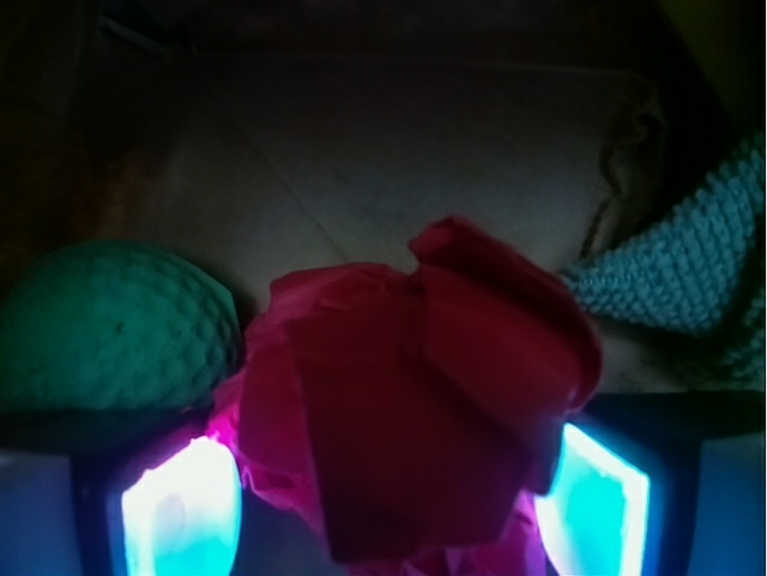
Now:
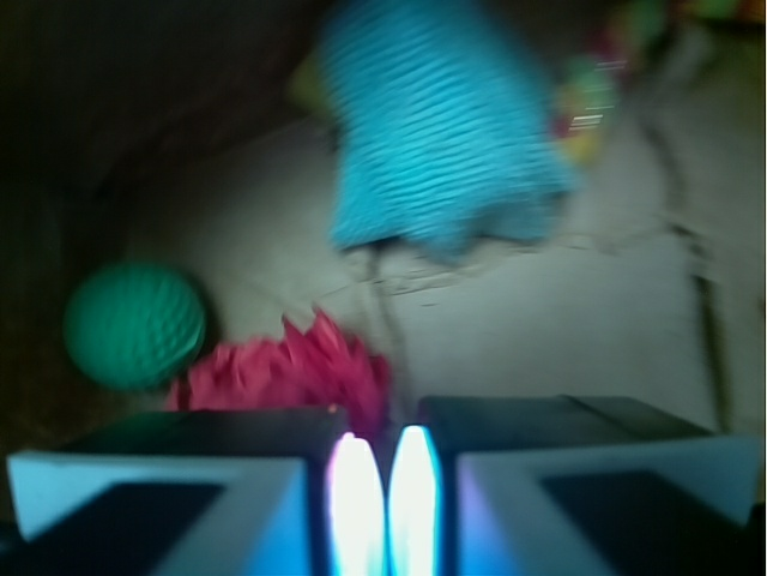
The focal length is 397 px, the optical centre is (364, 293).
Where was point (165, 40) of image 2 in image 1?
out of view
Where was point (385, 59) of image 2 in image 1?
moved
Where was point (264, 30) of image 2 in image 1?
out of view
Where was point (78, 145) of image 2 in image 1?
out of view
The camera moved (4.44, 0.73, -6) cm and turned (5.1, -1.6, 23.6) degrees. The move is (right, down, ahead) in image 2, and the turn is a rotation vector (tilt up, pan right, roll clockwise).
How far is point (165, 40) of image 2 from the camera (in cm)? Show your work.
Same point in image 1: out of view, so can't triangulate
Depth by eye ≈ 10.2 cm
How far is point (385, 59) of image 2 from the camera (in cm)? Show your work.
Same point in image 1: it moved, so can't triangulate
Depth by eye ≈ 8.7 cm
